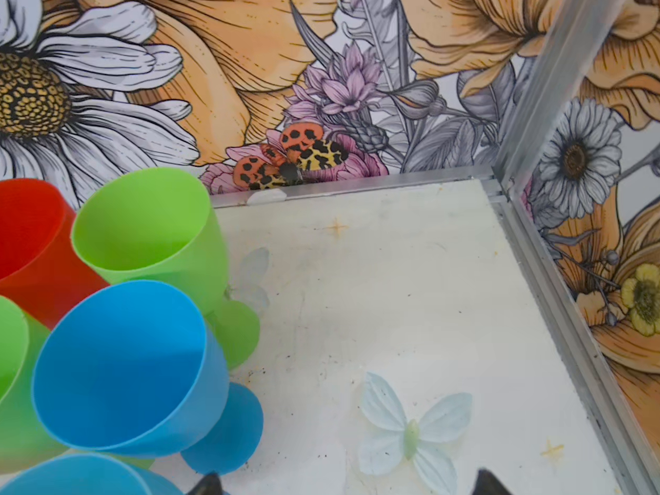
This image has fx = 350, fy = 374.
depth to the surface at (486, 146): 50.1 cm
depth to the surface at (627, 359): 34.6 cm
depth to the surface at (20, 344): 22.7 cm
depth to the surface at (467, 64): 41.3 cm
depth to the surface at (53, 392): 17.6 cm
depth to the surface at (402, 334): 35.4 cm
